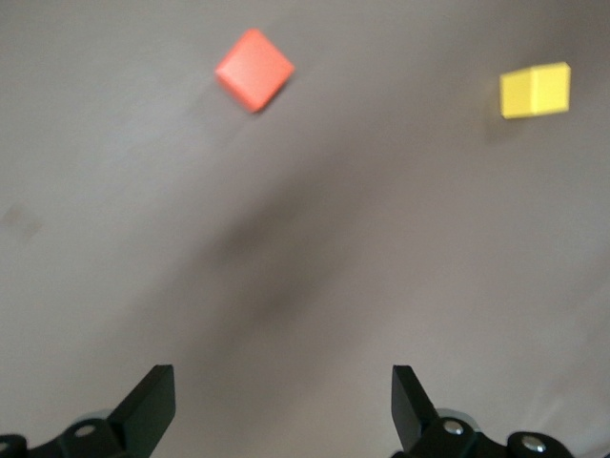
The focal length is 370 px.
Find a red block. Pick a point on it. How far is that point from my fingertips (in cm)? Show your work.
Where the fingertips would meet: pixel (284, 373), depth ≈ 16.4 cm
Red block: pixel (253, 72), depth ≈ 33.2 cm
Ahead = object depth - fingertip depth = 33.2 - 16.4 = 16.8 cm
Right of the fingertips ≈ -3.9 cm
Down from the fingertips ≈ -20.8 cm
Straight-line distance = sqrt(ahead^2 + right^2 + down^2) = sqrt(16.8^2 + (-3.9)^2 + (-20.8)^2) = 27.0 cm
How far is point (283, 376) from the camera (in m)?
0.458
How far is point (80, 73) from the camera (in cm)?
33.4
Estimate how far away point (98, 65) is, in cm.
33.7
